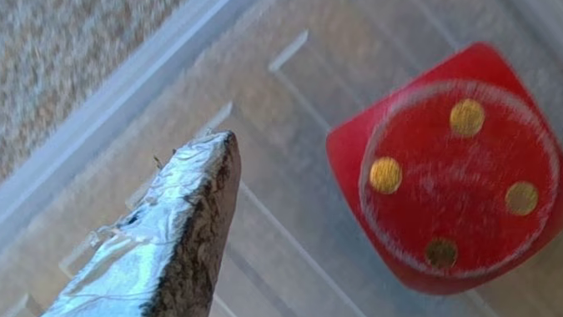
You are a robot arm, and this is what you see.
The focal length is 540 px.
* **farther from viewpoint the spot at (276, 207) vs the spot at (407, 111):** spot at (276, 207)
